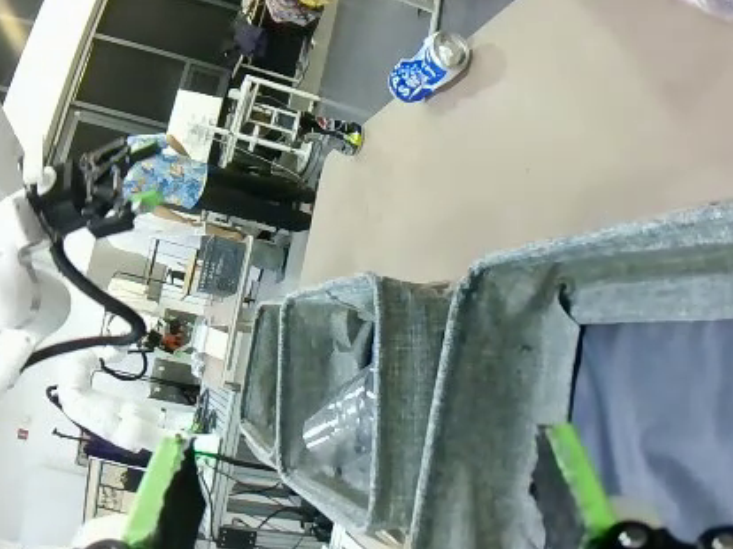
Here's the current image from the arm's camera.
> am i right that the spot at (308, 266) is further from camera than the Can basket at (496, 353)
Yes
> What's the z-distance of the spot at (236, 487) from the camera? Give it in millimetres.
2489 millimetres
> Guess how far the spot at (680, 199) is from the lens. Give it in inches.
14 inches
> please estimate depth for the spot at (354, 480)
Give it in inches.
28 inches
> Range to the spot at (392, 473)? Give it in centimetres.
49 centimetres
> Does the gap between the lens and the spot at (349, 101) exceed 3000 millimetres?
Yes
